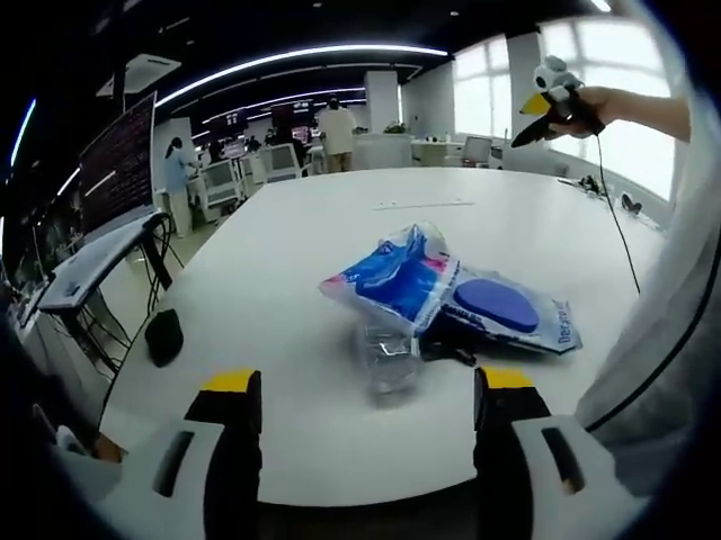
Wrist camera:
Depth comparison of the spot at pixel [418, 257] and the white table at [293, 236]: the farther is the white table at [293, 236].
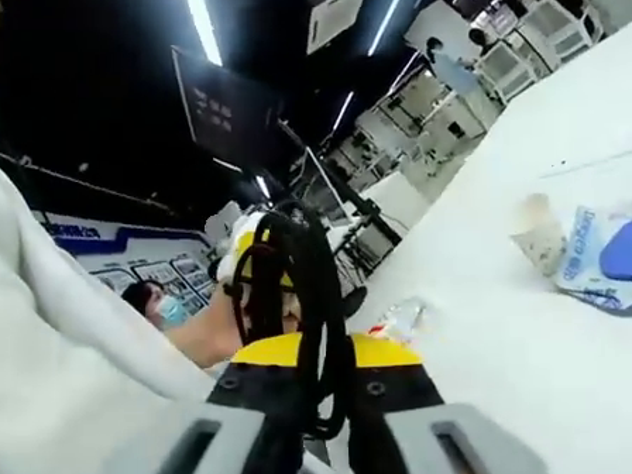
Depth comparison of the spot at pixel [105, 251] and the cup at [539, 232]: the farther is the spot at pixel [105, 251].
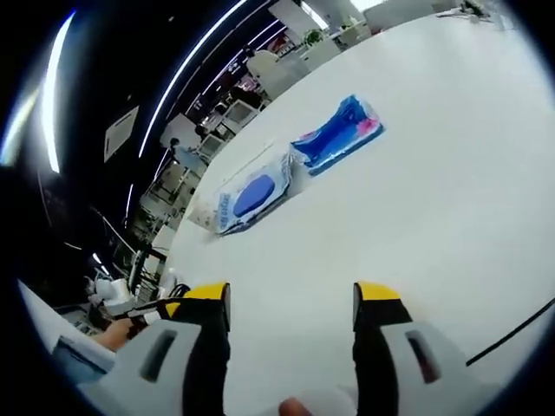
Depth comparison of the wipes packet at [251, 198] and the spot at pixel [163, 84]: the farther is the spot at pixel [163, 84].
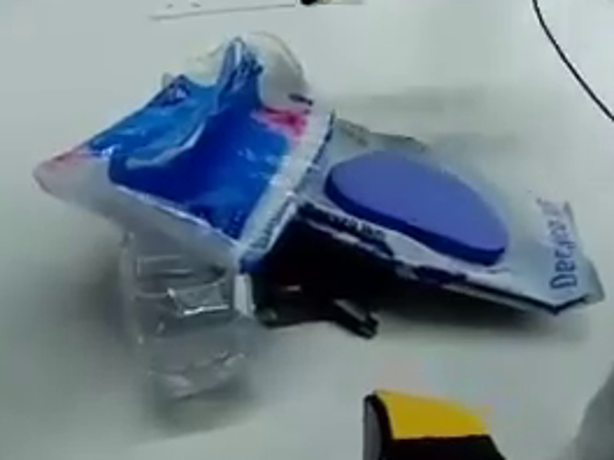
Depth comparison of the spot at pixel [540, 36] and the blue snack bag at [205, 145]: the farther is the spot at pixel [540, 36].
